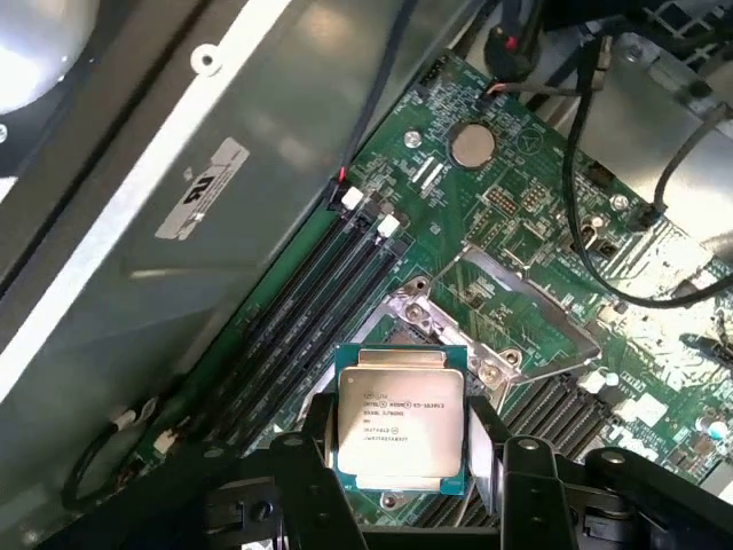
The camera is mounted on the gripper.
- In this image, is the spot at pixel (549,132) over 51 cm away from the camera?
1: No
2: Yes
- 1
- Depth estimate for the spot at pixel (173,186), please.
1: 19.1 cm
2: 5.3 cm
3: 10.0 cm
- 3
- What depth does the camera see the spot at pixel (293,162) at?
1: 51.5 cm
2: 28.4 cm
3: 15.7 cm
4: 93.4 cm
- 3
